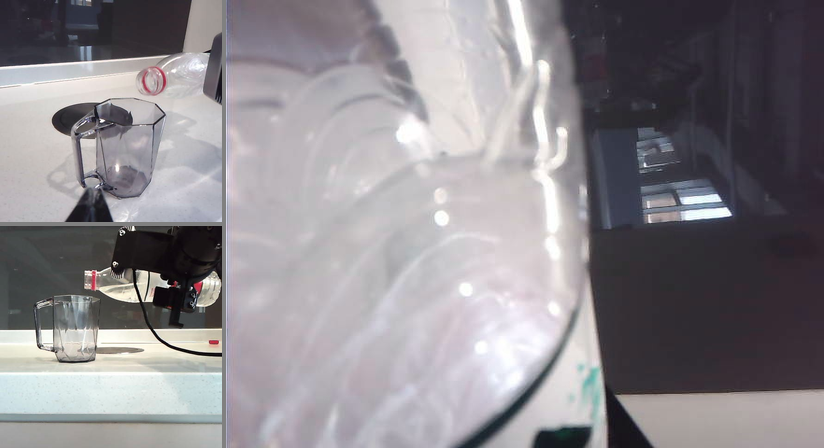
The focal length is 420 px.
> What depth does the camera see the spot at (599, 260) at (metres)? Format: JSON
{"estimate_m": 0.620}
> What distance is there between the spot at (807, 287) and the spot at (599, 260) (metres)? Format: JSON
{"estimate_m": 0.285}
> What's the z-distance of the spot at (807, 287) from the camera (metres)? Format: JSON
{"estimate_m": 0.587}
